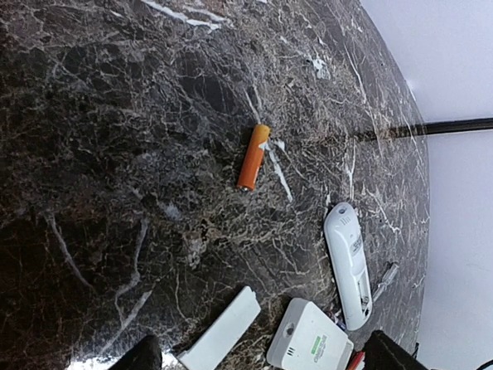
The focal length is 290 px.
Increasing the gripper's distance from the white remote control requires a lateral move to the left.
The photo shows the white remote control, relative to the orange cylindrical battery, on the right.
The orange cylindrical battery is the target; the vertical direction the white remote control needs to travel in the image is up.
